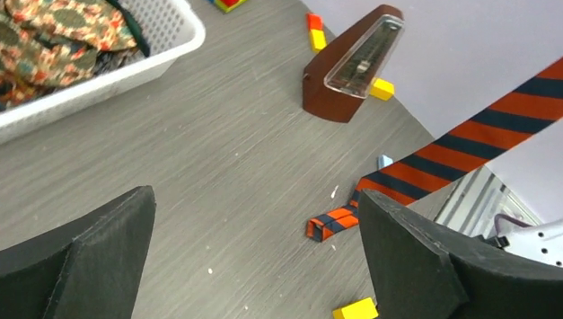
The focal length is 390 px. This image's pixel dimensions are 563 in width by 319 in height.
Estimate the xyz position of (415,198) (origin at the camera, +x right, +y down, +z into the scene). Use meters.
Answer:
(0.192, 0.055, 0.571)

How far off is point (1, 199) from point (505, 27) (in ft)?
2.518

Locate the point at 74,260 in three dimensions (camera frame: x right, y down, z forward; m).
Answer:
(-0.046, 0.023, 0.085)

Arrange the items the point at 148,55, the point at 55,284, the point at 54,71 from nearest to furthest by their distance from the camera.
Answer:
1. the point at 55,284
2. the point at 54,71
3. the point at 148,55

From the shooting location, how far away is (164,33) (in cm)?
54.6

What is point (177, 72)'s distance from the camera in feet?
1.951

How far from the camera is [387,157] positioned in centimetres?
70.4

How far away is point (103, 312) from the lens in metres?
0.101

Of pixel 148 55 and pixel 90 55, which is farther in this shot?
pixel 148 55

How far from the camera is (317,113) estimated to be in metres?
0.672

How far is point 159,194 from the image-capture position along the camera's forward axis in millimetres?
497

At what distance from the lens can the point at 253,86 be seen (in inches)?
25.46

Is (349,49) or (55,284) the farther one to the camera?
(349,49)

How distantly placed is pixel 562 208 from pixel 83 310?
879mm

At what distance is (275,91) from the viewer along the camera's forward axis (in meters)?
0.663

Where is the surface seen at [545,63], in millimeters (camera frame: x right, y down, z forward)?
(427, -156, 641)

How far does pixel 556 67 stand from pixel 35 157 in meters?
0.586

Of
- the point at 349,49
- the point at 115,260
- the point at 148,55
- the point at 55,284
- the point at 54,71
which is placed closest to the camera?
the point at 55,284

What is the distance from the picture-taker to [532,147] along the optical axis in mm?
730

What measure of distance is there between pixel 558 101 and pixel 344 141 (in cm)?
32.3

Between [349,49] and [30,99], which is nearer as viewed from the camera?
[30,99]

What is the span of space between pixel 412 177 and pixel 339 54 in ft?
0.714

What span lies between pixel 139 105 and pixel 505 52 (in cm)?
60.4
